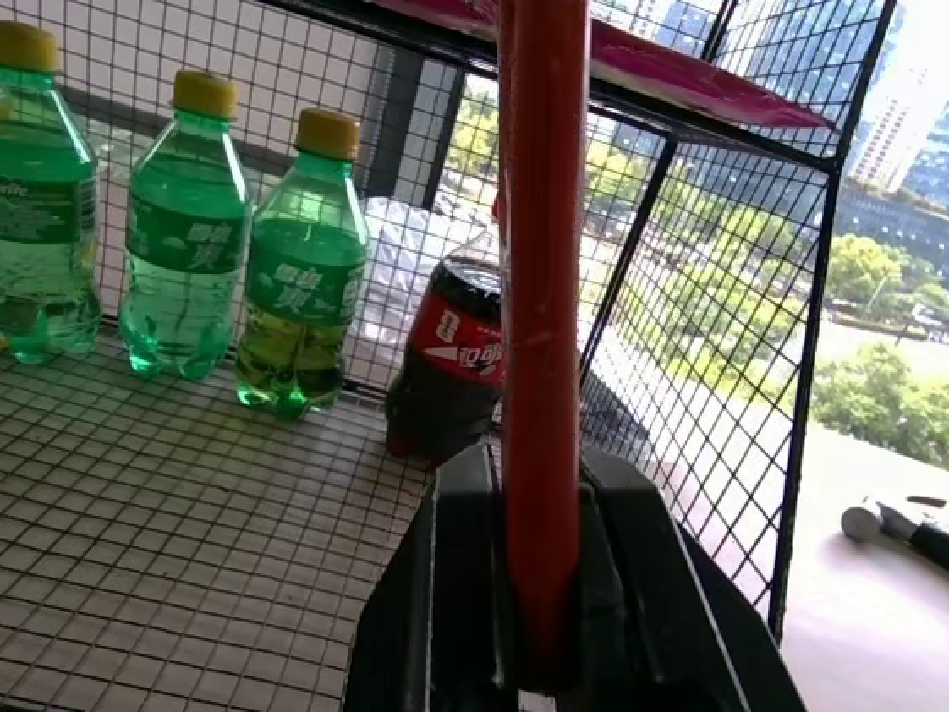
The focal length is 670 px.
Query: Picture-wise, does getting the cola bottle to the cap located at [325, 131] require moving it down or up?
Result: up
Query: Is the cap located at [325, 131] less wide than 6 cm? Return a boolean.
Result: true
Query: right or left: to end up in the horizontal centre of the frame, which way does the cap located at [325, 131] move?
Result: right
